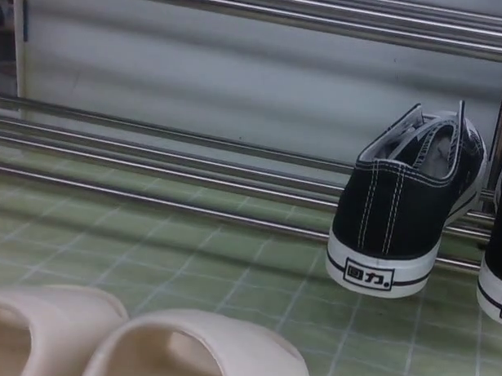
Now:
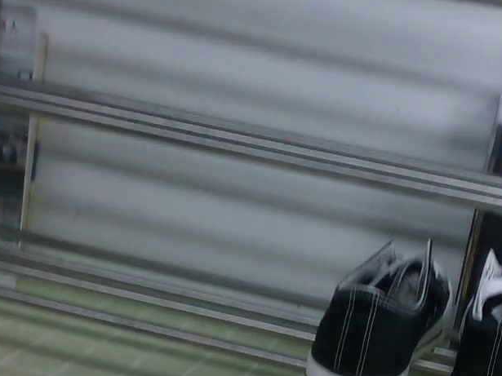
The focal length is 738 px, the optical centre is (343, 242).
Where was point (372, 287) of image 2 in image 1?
[398, 157]
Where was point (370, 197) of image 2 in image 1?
[393, 49]
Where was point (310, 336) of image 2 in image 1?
[331, 204]
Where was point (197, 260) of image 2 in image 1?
[209, 124]
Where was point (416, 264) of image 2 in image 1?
[447, 128]
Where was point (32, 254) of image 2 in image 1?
[31, 123]
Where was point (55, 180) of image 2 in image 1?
[50, 41]
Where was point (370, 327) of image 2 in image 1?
[396, 202]
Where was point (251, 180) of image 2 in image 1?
[262, 33]
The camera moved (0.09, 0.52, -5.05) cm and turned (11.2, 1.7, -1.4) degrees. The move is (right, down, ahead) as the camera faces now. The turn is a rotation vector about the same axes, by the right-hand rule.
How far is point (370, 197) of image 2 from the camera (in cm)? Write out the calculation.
Match in image 1: (393, 49)
Lens distortion: small
Without the rotation = (393, 49) rotated by (-11.2, -1.7, 1.4) degrees = (373, 199)
Parallax in x = 373 - 370 = 3 px, too small to triangulate
Depth ≈ 76.3 cm
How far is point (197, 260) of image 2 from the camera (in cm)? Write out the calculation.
Match in image 1: (209, 124)
Lens distortion: small
Without the rotation = (209, 124) rotated by (-11.2, -1.7, 1.4) degrees = (189, 266)
Parallax in x = 189 - 197 = -8 px, too small to triangulate
Depth ≈ 80.9 cm
